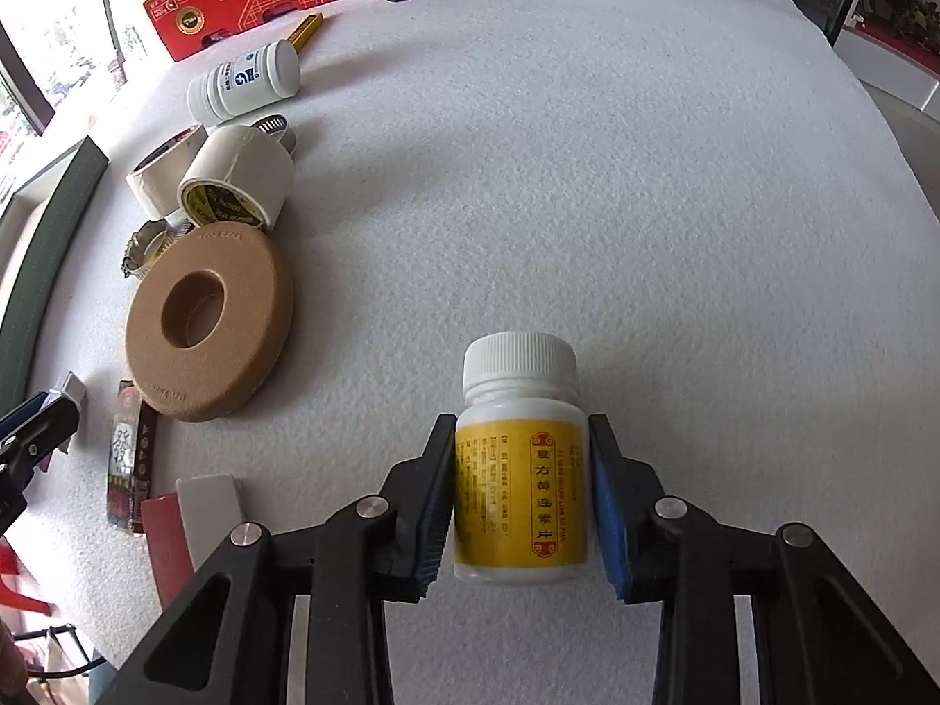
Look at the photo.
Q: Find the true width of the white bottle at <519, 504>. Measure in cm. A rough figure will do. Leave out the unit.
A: 3
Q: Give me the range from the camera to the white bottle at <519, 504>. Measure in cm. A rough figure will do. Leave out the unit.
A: 8
